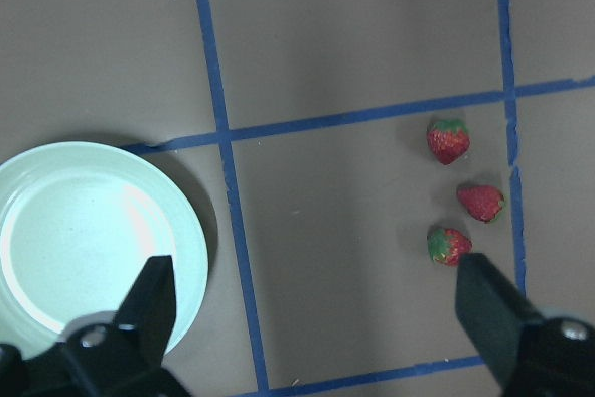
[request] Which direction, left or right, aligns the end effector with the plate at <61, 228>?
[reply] left
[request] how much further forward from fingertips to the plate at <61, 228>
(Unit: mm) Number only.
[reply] 201
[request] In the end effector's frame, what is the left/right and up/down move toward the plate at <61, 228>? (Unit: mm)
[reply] left by 190, down by 64
